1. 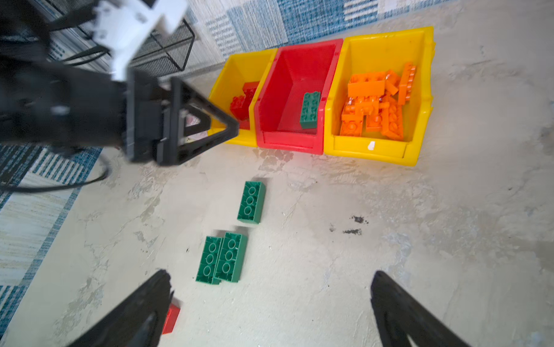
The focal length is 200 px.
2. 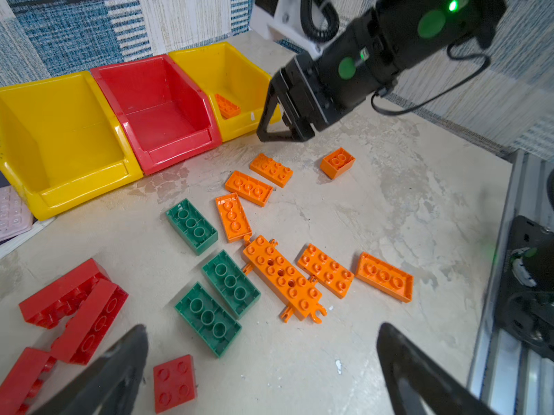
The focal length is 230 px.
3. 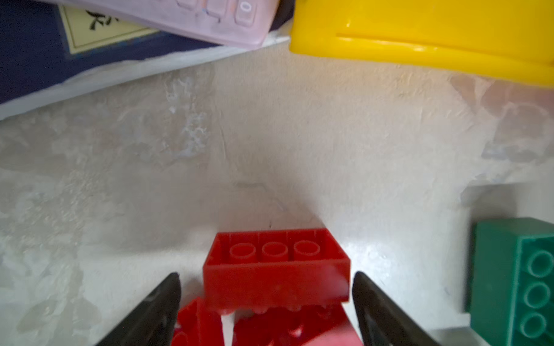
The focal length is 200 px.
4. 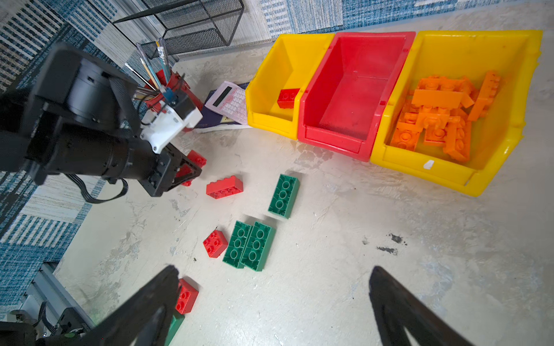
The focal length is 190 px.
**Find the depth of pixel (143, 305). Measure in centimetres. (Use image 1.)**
7.5 cm

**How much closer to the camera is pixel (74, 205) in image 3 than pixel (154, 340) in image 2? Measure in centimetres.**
12.2 cm

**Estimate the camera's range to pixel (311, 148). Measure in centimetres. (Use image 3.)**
11.3 cm

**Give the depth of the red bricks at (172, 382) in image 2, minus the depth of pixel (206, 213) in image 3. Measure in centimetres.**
8.5 cm

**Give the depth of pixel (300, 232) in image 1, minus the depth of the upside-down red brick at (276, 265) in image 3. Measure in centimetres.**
22.3 cm

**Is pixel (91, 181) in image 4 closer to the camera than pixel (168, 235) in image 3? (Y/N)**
N

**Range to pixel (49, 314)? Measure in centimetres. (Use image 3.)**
11.4 cm

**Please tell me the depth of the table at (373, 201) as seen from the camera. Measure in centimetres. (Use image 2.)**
37.4 cm

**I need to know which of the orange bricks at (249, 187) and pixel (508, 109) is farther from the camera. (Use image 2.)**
pixel (508, 109)

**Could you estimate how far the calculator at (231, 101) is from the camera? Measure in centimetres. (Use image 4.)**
46.0 cm

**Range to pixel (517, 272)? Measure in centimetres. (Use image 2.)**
32.9 cm

